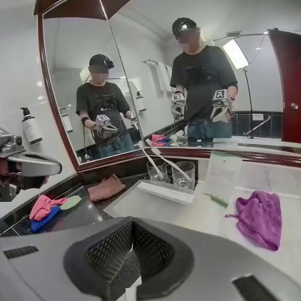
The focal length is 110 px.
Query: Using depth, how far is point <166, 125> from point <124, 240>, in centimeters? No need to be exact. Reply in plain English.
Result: distance from point <166, 125> to point <124, 240> is roughly 132 cm
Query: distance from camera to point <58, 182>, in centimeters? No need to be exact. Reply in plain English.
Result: The distance from the camera to point <58, 182> is 41 cm.
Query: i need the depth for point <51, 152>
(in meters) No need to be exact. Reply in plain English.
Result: From the viewpoint of this photo, point <51, 152> is 0.39 m away.
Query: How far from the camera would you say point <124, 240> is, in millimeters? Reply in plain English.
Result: Point <124, 240> has a depth from the camera of 75 mm.
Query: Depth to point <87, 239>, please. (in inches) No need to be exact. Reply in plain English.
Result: The z-distance from the camera to point <87, 239> is 2 in.
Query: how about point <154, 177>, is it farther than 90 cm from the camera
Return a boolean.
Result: False
